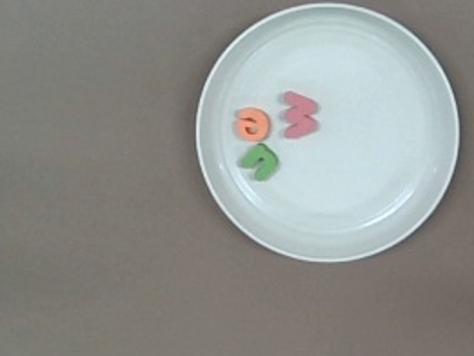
Q1. Tell me if the plate would slide into a 9.6 centimeters opening without touching the sides.
A1. no

Q2. Give me the depth of the plate. (in centimeters)
A2. 54.9

